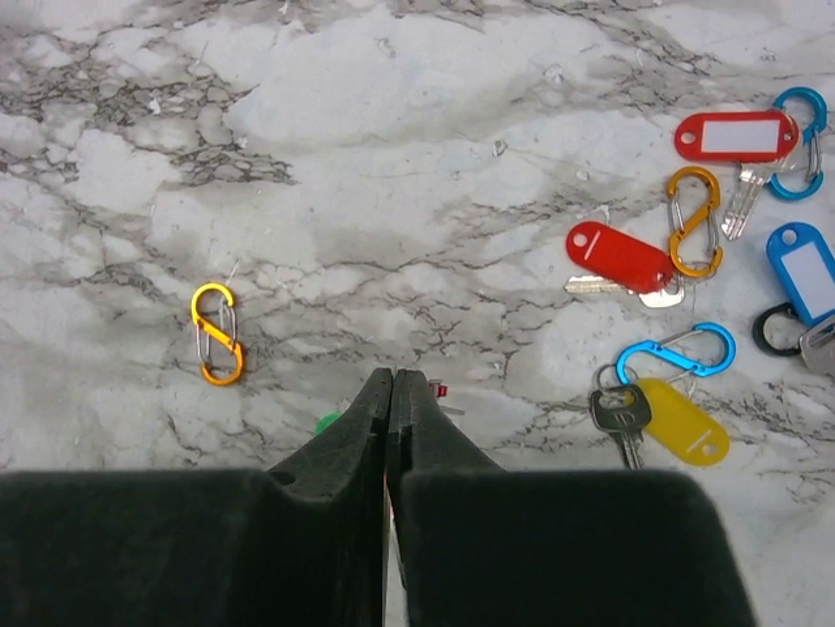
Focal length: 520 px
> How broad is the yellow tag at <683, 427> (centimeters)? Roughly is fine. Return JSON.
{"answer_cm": 2}
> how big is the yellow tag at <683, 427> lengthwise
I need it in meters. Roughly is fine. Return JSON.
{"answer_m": 0.04}
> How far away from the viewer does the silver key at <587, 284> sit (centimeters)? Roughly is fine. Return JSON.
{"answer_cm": 24}
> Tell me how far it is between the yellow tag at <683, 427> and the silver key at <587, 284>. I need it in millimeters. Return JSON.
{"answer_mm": 74}
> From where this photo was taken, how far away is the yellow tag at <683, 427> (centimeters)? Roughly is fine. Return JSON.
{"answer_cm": 22}
